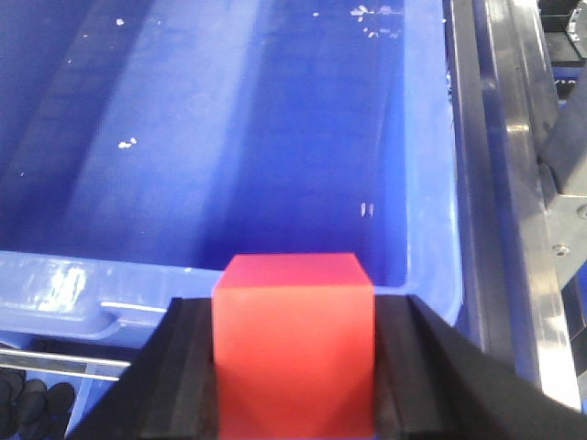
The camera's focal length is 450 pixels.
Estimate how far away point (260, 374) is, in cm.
9.4
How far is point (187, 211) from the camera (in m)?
0.37
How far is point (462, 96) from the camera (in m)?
0.44
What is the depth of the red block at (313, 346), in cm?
9.2
